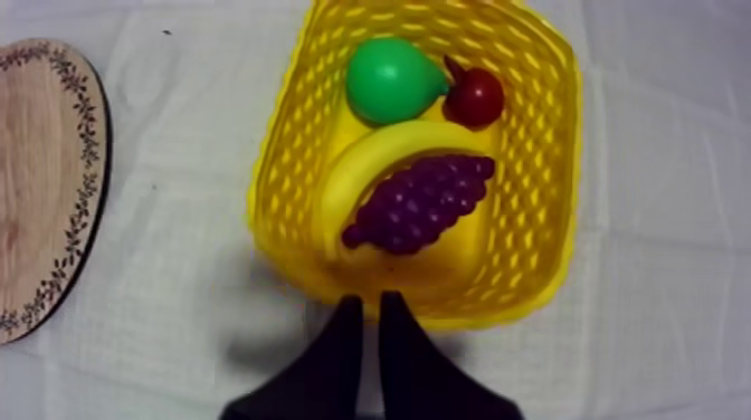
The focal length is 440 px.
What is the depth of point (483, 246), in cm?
31.9
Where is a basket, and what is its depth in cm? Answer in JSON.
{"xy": [486, 276], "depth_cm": 29.6}
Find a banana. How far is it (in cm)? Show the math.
Pixel: (416, 137)
Edges: (313, 223), (454, 124)
Span in pixels = √((454 - 313)² + (223 - 124)²) = 172 px
True span ≈ 12.6 cm
Depth = focal length × true span / span in pixels = 440 × 12.6 / 172 = 32.2 cm
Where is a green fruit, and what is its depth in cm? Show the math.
Pixel: (397, 84)
Edges: (357, 51), (420, 113)
Span in pixels = √((420 - 357)² + (113 - 51)²) = 88 px
True span ≈ 6.4 cm
Depth = focal length × true span / span in pixels = 440 × 6.4 / 88 = 32.0 cm
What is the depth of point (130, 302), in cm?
28.4
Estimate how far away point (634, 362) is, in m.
0.324
